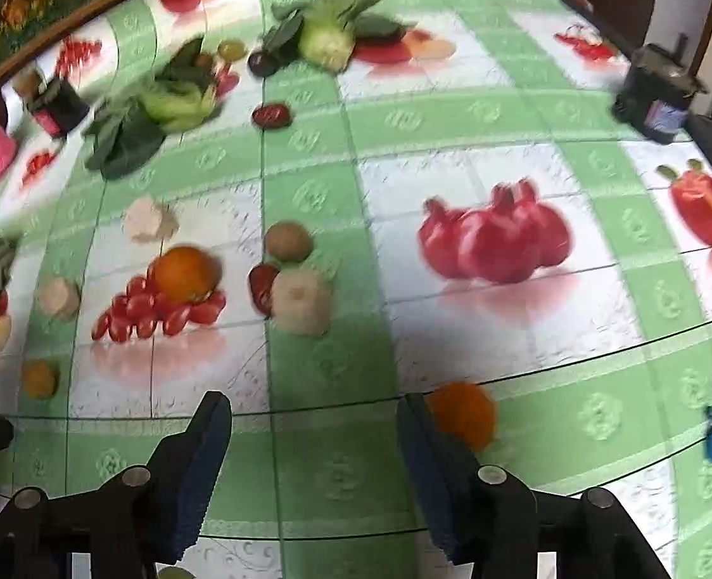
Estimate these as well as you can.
- Say the depth of the orange at (467, 412). Use millimetres. Answer in a sentence.
- That's 140 millimeters.
- What's the as-the-crow-flies distance from the spot at (351, 136) to the orange at (467, 412), in millimetres? Tell me briefly.
- Estimated: 182 millimeters.
- The spot at (177, 442) to the spot at (189, 119), how far, in millimetres? Answer in a sentence.
- I get 256 millimeters.
- Tell me the distance from the viewpoint to the spot at (189, 119). Use millimetres. Answer in a sentence.
- I'd estimate 257 millimeters.
- distance camera the spot at (177, 442)
Use millimetres. Answer in a sentence.
- It's roughly 80 millimeters from the lens.
- The spot at (424, 224): less than 300 millimeters from camera? (yes/no)
- yes
